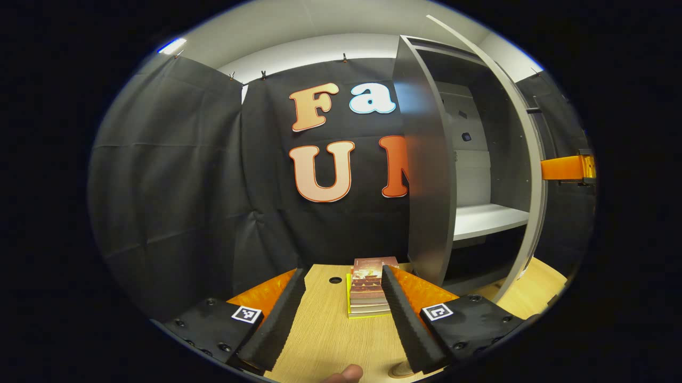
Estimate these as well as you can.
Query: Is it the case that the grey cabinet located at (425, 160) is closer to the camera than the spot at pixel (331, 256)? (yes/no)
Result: Yes.
